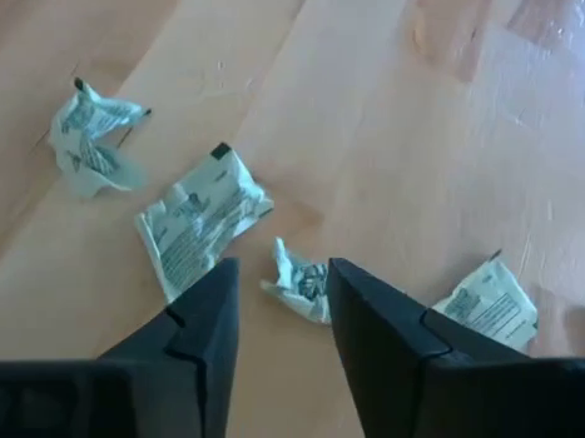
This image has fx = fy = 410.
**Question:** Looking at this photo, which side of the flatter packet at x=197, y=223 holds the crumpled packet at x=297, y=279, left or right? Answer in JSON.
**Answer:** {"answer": "right"}

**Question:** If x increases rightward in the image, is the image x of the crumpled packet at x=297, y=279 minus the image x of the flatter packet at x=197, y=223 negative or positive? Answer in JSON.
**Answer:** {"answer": "positive"}

